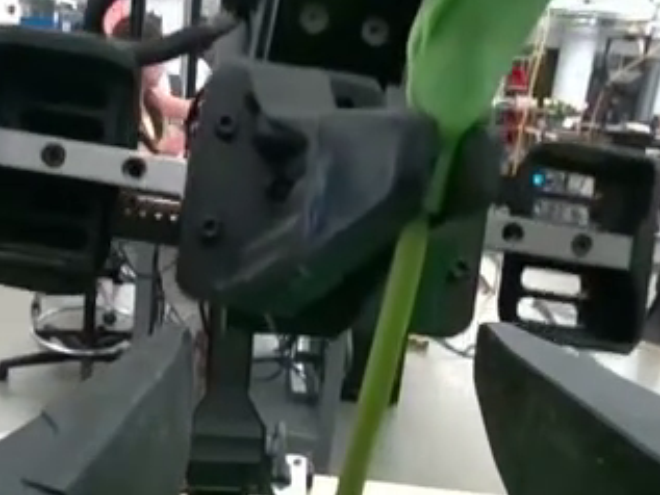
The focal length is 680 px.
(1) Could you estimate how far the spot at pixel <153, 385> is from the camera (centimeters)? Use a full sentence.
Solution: From where the picture was taken, the spot at pixel <153, 385> is about 8.2 cm away.
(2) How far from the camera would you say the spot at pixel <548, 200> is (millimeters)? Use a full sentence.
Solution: From the viewpoint of this photo, the spot at pixel <548, 200> is 200 mm away.
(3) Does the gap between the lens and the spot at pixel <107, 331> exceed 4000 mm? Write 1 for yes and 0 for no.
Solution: 0
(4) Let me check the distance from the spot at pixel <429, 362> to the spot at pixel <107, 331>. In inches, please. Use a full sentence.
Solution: Between the spot at pixel <429, 362> and the spot at pixel <107, 331>, the distance is 57.7 in.
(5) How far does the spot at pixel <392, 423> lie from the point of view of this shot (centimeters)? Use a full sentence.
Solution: The z-distance from the camera to the spot at pixel <392, 423> is 260.1 cm.
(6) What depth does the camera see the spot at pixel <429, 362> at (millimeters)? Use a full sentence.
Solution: The spot at pixel <429, 362> lies at roughly 3192 mm from the camera.
